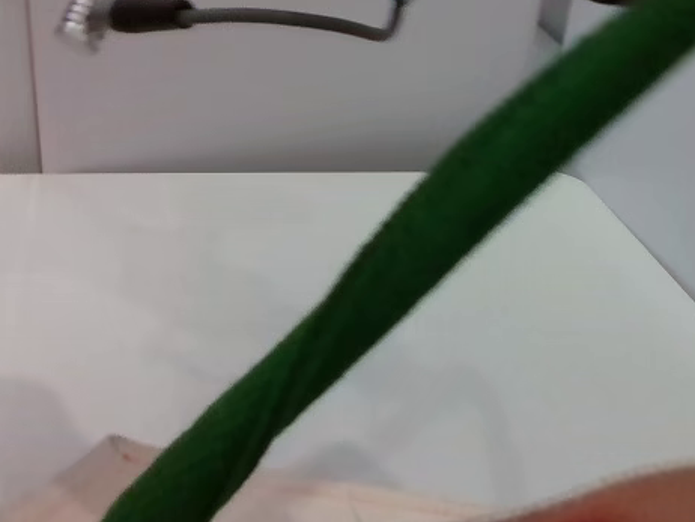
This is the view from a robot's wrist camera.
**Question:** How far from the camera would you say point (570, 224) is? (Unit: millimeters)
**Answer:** 674 millimeters

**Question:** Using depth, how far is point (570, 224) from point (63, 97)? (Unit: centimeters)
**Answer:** 38.3 centimeters

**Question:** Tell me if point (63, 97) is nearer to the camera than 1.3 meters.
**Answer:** yes

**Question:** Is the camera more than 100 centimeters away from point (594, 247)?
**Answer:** no

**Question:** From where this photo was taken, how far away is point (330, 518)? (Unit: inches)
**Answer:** 15.8 inches

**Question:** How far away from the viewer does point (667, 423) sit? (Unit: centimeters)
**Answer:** 48.2 centimeters

